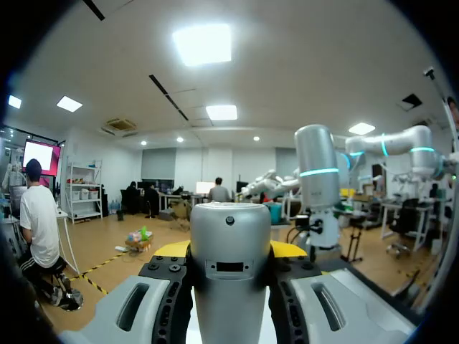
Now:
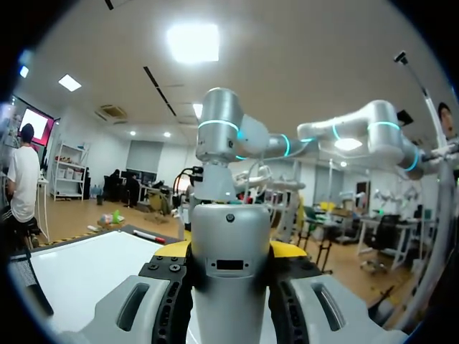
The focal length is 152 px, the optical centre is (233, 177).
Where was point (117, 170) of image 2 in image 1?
[133, 182]
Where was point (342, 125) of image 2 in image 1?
[390, 144]
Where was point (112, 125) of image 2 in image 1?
[122, 138]
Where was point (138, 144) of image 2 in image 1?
[151, 152]
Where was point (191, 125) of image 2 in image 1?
[204, 127]
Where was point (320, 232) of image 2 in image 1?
[343, 219]
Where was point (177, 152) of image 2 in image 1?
[192, 155]
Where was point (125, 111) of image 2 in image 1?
[134, 123]
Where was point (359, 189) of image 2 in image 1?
[375, 172]
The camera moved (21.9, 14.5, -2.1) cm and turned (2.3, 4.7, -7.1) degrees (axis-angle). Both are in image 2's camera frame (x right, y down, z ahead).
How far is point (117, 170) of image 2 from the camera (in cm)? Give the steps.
Same point in image 1: (133, 182)
Lens distortion: too large to triangulate
Depth ≈ 422.8 cm
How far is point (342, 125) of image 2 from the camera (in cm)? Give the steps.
Same point in image 1: (390, 144)
Lens distortion: too large to triangulate
Depth ≈ 43.0 cm
